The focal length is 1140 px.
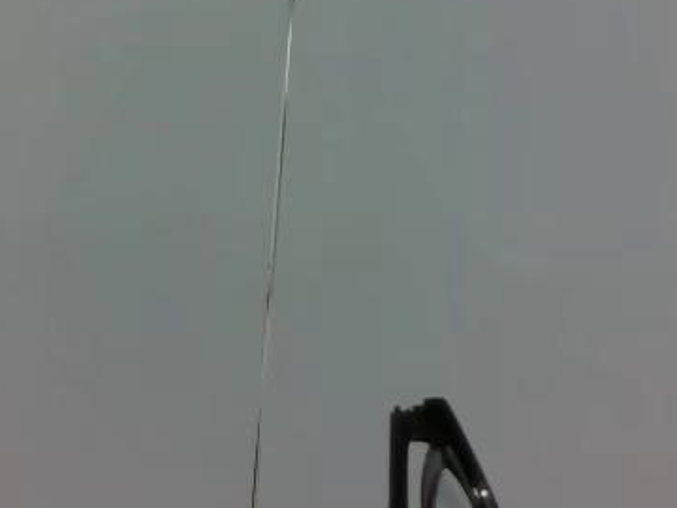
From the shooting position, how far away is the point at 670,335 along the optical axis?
0.678 meters

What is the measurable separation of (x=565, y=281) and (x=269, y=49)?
0.222 m

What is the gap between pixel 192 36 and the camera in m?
0.678

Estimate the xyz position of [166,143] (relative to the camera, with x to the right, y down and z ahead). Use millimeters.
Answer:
(-101, -65, 662)

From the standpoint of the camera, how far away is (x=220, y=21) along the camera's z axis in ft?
2.239

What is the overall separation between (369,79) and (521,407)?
8.30 inches

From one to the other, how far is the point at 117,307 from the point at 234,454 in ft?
0.342

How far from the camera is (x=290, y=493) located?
2.062 ft

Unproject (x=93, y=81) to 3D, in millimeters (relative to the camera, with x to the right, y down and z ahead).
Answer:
(-145, -102, 664)

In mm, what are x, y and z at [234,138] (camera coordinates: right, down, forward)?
(-62, -68, 667)

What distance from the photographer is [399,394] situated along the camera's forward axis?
647mm

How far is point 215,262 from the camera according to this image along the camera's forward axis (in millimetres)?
651

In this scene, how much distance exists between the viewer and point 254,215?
2.165ft

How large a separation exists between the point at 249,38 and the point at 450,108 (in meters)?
0.129

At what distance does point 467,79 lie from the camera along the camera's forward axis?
69.5 cm

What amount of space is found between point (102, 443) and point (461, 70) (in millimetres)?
305

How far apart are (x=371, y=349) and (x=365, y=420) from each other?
0.040m

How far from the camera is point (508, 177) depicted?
68.5 cm
